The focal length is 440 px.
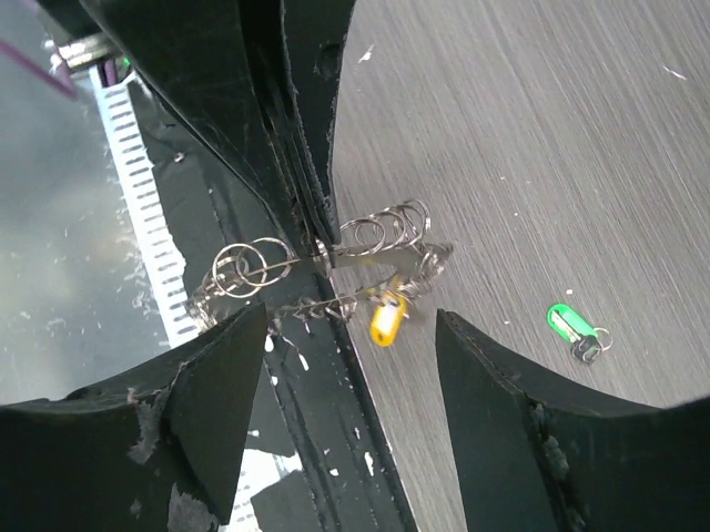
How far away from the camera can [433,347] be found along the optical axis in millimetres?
356

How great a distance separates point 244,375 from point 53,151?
1.167ft

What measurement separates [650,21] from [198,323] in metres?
0.500

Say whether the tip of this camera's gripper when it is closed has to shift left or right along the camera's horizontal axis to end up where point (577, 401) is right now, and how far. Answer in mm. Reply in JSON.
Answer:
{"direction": "right", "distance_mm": 39}

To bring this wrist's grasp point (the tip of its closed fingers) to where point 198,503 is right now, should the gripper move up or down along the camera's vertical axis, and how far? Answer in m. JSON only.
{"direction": "down", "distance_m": 0.031}

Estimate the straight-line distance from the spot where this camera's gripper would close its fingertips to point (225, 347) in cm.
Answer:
5.2

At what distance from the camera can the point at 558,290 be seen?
36.8cm

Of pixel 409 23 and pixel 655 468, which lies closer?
pixel 655 468

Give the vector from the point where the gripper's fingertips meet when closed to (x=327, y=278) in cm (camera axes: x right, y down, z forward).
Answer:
(-2.1, -0.7, 21.2)

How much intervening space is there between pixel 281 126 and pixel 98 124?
0.340 metres

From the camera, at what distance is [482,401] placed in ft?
0.313

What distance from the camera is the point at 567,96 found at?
39.6 centimetres

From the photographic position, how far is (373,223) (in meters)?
0.370

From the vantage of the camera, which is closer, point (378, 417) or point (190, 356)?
point (190, 356)

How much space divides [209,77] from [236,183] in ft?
0.965

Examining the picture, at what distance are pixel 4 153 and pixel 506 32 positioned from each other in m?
0.457

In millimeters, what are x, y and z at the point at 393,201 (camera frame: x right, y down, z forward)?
(32, -55, 374)

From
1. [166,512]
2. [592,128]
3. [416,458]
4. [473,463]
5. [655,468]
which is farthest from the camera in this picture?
[592,128]

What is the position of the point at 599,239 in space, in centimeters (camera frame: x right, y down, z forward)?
(21.2, -2.2, 37.6)

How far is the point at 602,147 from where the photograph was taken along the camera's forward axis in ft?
1.279

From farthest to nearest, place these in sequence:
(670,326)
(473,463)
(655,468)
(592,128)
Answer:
(592,128)
(670,326)
(473,463)
(655,468)

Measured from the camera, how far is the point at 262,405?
0.342m

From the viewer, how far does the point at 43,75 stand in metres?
0.376

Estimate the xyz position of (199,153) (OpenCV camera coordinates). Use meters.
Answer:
(-0.134, -0.096, 0.369)

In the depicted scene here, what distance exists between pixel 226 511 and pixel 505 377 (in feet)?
0.256

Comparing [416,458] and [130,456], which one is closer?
[130,456]

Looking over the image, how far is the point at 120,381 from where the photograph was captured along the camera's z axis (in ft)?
0.269
